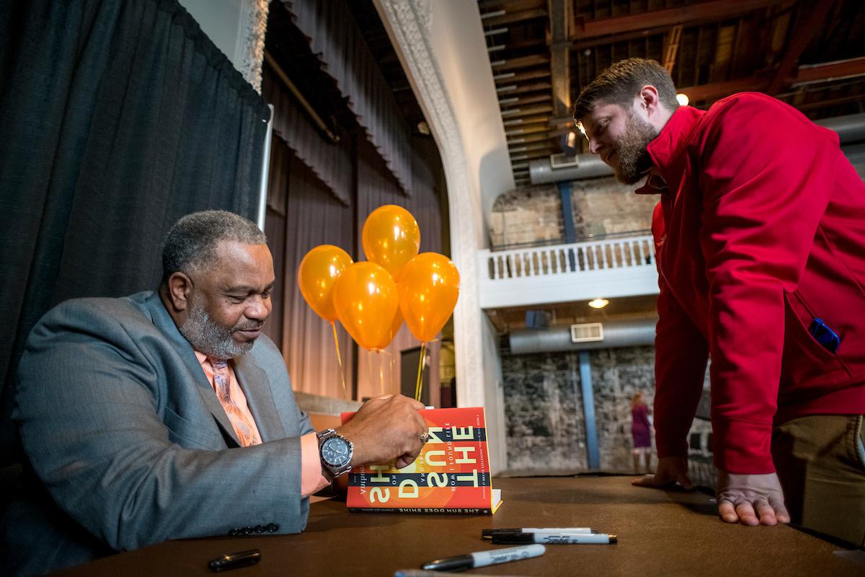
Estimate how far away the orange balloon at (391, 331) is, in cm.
324.0
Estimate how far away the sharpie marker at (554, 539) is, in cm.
63.4
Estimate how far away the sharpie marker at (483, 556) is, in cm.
54.4
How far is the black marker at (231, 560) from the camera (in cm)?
54.7
